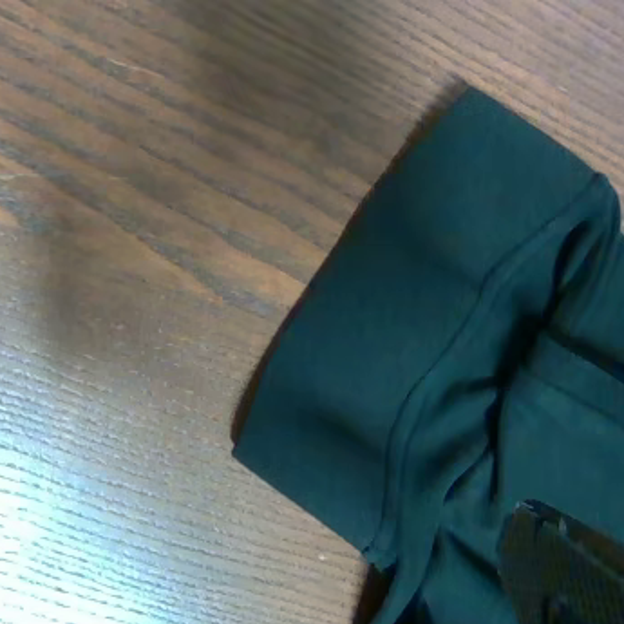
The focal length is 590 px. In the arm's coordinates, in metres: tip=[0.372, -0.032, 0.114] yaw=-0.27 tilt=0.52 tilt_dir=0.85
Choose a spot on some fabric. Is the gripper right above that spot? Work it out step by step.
Fabric: pixel (494, 377)
Where the gripper would land: (142, 420)
Offset right in the image ≈ 0.146 m
Offset up in the image ≈ 0.015 m
Image right, in the arm's axes = (cos(yaw), sin(yaw)) = (cos(-0.27), sin(-0.27)) = (0.964, -0.267)
Image up, in the arm's axes = (-sin(yaw), cos(yaw)) = (0.267, 0.964)
Move = offset right × image right + offset up × image up = 0.146 × (0.964, -0.267) + 0.015 × (0.267, 0.964) = (0.145, -0.025) m
New position = tip + move = (0.372, -0.032) + (0.145, -0.025) = (0.517, -0.057) m
Distance to move = √(0.145² + (-0.025)²) = 0.147 m
Lined up (within 0.02 m)? 0.147 ≥ 0.02, so no
